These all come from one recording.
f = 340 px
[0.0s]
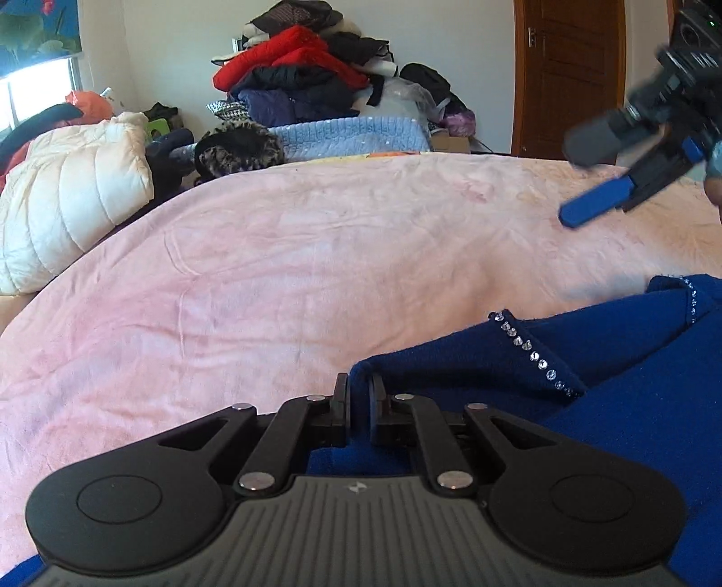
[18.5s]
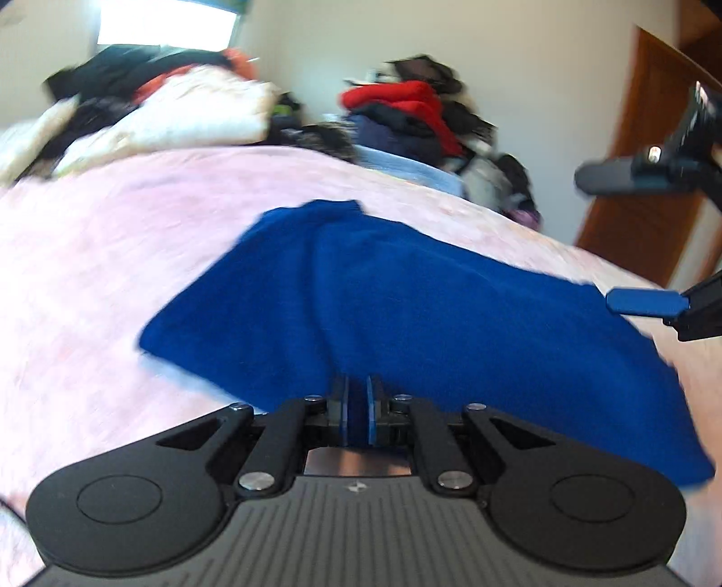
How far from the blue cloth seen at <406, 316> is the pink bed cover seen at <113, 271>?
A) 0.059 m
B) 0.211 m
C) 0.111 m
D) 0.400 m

B)

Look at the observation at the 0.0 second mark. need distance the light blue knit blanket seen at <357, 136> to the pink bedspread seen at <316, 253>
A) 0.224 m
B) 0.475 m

B)

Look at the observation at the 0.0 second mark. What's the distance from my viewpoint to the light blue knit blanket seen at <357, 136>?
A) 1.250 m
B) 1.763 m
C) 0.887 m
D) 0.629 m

D)

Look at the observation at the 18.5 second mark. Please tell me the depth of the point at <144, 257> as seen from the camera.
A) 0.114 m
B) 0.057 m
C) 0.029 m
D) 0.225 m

D)

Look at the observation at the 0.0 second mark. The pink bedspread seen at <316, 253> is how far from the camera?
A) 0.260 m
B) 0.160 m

A)

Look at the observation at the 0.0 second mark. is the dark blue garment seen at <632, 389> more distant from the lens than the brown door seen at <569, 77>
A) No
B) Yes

A)

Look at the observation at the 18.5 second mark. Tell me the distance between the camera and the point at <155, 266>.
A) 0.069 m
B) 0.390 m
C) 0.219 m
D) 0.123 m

C)

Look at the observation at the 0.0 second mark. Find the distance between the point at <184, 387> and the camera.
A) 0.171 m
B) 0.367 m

A)

